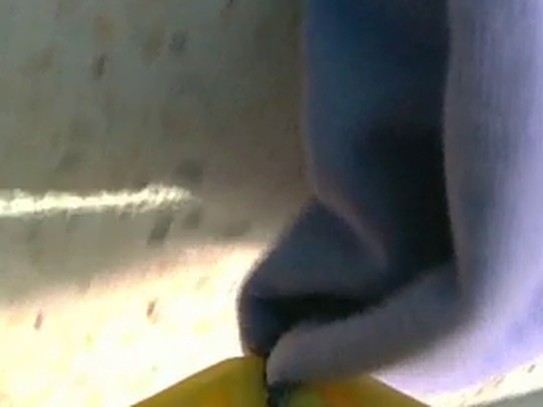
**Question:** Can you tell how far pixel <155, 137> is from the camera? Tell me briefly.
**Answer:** Close to 86 mm.

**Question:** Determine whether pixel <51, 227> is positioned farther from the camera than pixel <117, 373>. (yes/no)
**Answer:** no

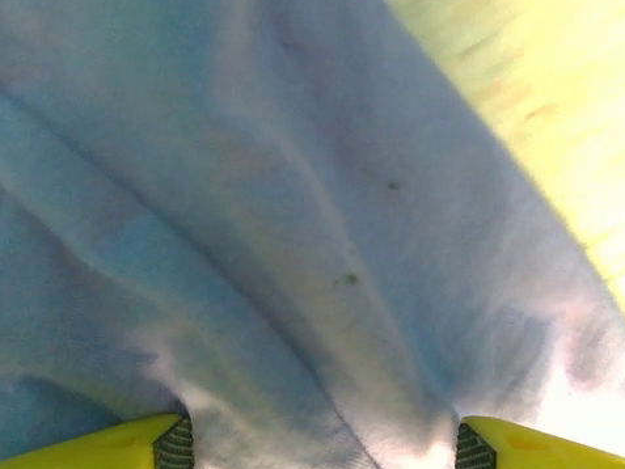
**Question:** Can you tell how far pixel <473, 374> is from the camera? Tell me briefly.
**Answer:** Close to 105 mm.

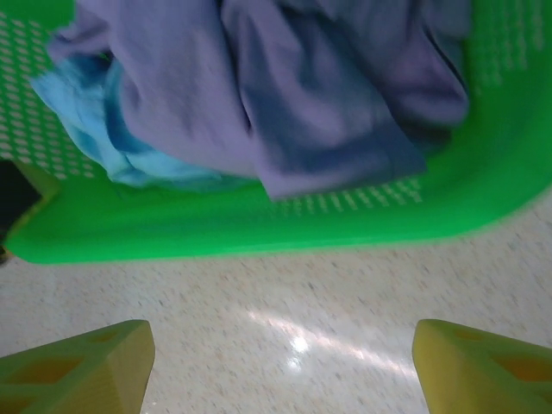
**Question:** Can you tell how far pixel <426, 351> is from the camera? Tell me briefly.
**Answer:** Close to 86 mm.

